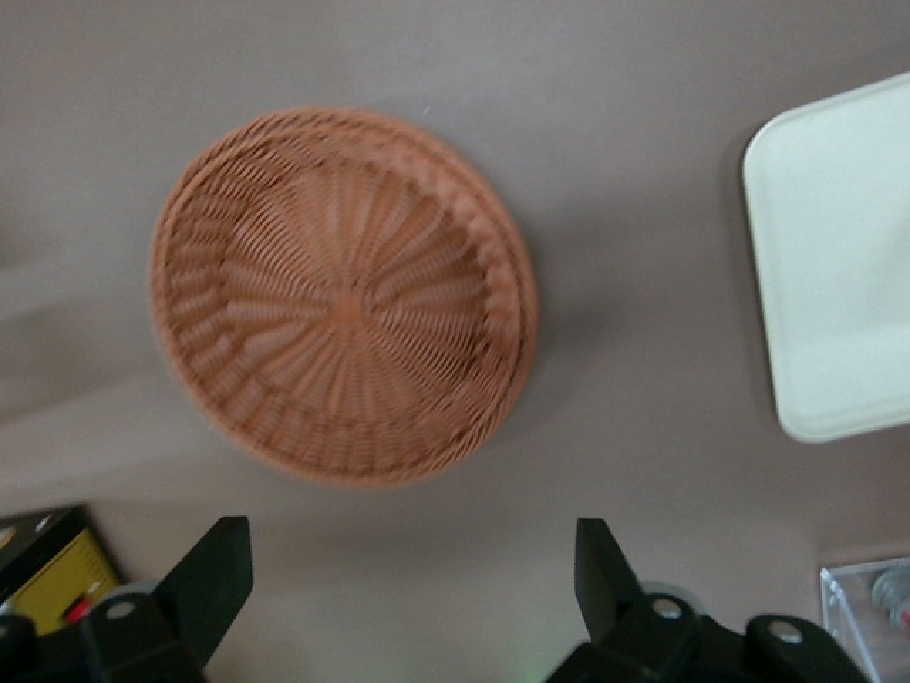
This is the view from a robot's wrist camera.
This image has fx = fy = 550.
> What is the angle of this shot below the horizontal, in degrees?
69°
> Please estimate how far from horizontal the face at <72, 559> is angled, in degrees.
88°
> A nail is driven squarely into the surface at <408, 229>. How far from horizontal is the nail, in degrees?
89°
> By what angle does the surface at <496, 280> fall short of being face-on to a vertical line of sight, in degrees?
59°
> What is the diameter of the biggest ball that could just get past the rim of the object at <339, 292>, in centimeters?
27.5 centimeters
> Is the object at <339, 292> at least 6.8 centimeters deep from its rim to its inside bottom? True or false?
False
